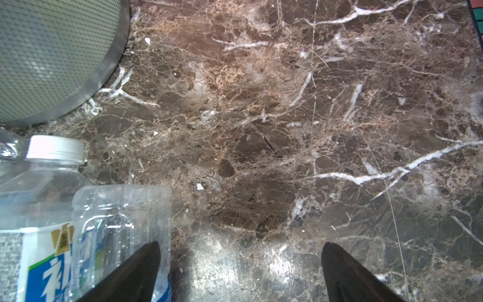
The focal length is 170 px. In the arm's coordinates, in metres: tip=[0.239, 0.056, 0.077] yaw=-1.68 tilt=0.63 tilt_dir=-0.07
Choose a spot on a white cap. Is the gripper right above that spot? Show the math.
White cap: pixel (47, 147)
Spot straight below the gripper: (239, 224)
Gap right in the image ≈ -0.143 m
Gap up in the image ≈ 0.062 m
Image right, in the arm's axes = (cos(yaw), sin(yaw)) = (cos(-1.68), sin(-1.68)) = (-0.109, -0.994)
Image up, in the arm's axes = (-sin(yaw), cos(yaw)) = (0.994, -0.109)
Move = gap right × image right + gap up × image up = -0.143 × (-0.109, -0.994) + 0.062 × (0.994, -0.109) = (0.077, 0.135) m
New position = tip + move = (0.239, 0.056) + (0.077, 0.135) = (0.316, 0.191) m
Length of the move = √(0.077² + 0.135²) = 0.155 m
Lined up (within 0.02 m)? 0.155 ≥ 0.02, so no
